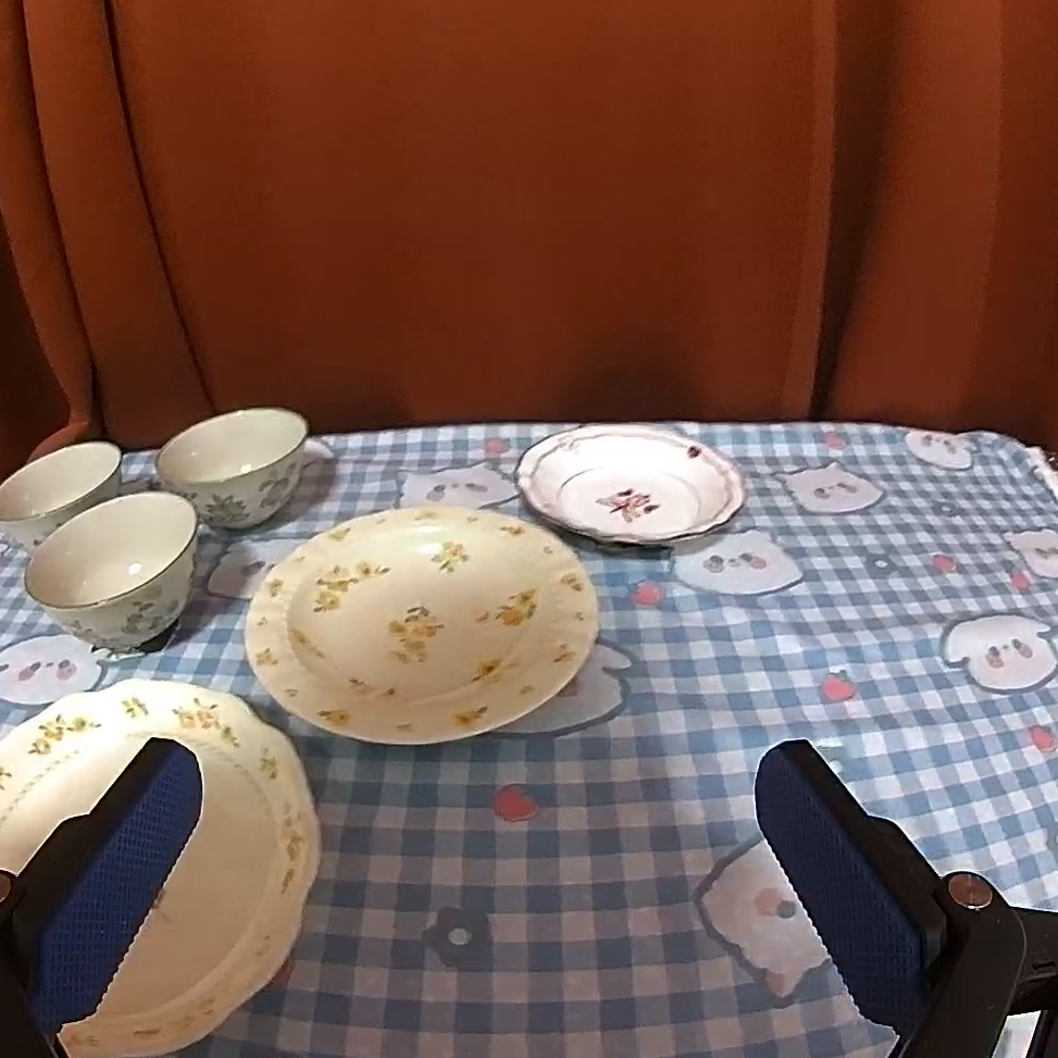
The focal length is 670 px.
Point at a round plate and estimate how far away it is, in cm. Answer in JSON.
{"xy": [430, 622], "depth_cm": 41.5}
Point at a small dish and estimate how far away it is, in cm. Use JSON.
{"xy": [207, 460], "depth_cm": 52.9}
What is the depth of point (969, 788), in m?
0.284
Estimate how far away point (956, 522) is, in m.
0.491
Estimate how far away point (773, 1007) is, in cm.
21.4
